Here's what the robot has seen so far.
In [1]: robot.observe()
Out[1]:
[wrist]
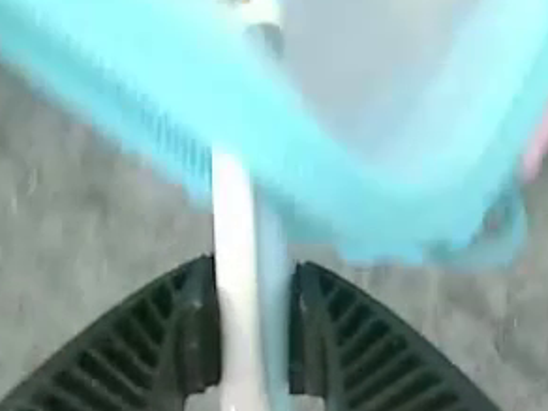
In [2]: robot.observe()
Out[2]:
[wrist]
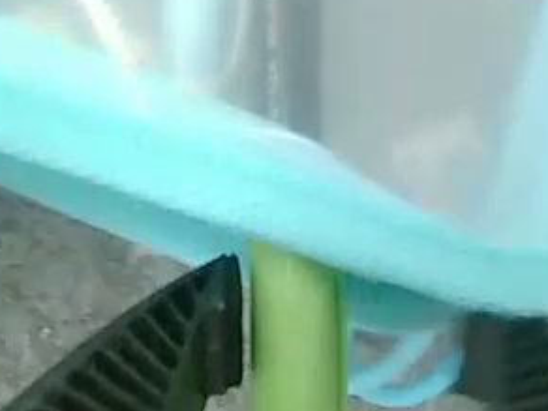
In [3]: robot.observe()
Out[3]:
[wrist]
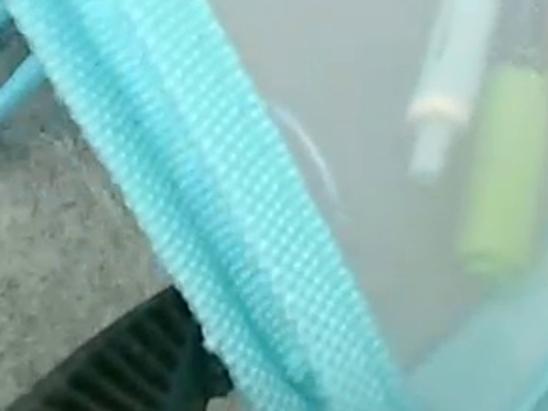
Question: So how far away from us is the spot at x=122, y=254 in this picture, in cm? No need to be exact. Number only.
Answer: 20

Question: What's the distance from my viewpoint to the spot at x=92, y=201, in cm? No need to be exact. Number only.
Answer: 20

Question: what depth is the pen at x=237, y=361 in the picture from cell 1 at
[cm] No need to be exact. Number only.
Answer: 13

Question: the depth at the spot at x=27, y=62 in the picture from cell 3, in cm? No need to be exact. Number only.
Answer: 20

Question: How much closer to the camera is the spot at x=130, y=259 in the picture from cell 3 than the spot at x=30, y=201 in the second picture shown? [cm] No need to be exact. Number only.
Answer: 4

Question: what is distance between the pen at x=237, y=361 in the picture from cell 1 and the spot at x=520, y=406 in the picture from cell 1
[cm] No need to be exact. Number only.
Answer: 16

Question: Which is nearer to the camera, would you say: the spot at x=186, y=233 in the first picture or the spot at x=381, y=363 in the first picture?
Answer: spot at x=381, y=363 in the first picture

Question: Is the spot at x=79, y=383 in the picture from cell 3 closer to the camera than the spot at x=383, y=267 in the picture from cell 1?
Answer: yes

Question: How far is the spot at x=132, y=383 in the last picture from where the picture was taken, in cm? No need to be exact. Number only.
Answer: 10

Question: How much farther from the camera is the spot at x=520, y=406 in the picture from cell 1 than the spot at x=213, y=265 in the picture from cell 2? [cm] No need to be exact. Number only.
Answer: 13

